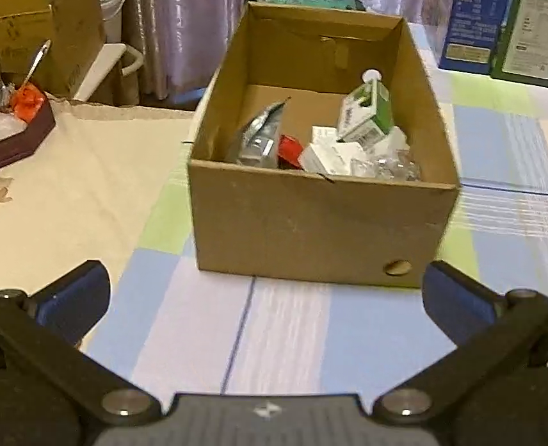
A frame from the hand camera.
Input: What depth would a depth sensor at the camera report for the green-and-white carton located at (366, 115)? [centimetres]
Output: About 50.2 centimeters from the camera.
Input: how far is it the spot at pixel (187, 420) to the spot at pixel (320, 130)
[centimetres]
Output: About 49.1 centimeters, straight-line.
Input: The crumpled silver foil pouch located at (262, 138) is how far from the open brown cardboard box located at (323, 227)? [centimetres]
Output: ~13.5 centimeters
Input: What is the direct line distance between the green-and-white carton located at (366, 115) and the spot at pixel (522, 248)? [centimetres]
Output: approx 22.7 centimeters
